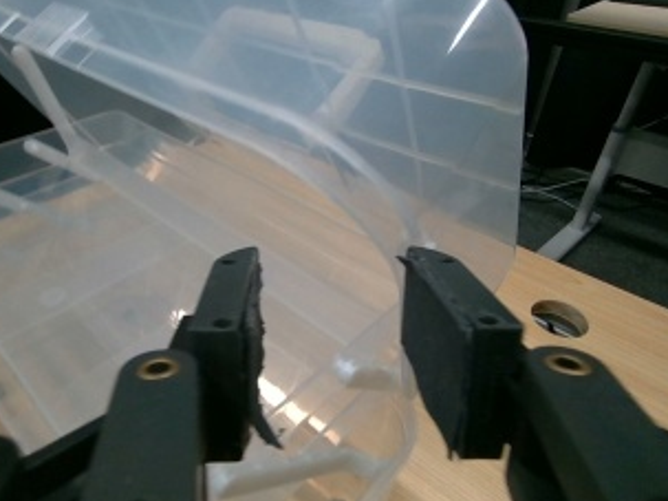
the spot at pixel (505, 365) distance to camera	75 mm
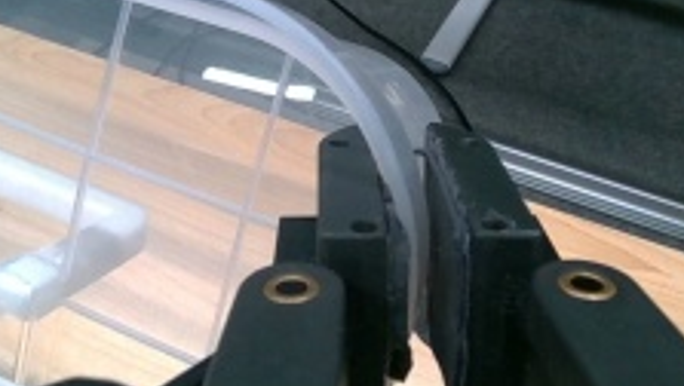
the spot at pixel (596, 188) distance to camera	1237 mm
